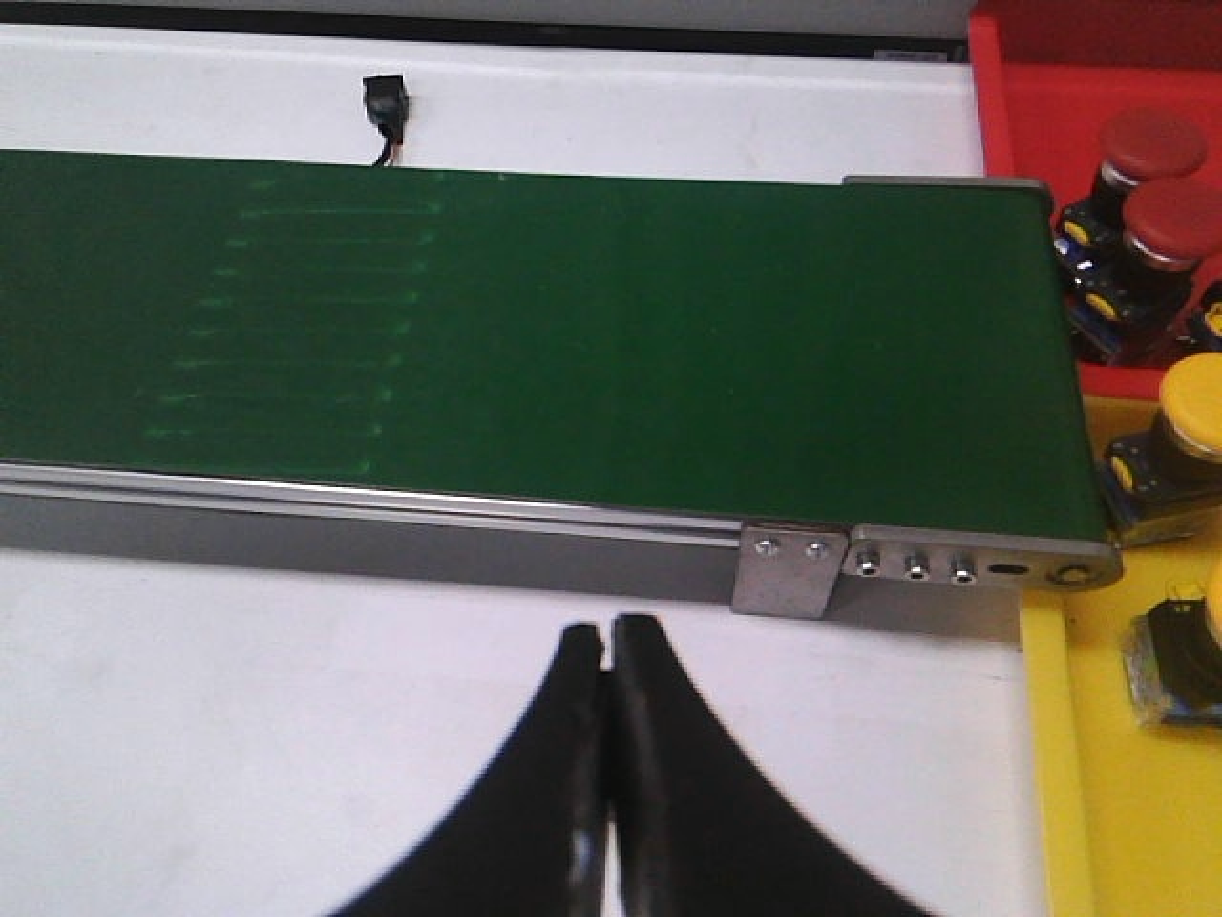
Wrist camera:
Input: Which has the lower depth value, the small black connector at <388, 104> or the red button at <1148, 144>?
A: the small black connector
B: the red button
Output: B
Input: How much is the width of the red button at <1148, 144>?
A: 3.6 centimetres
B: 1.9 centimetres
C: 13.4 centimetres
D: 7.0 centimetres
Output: A
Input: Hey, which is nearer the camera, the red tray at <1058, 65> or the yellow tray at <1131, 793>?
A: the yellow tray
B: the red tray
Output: A
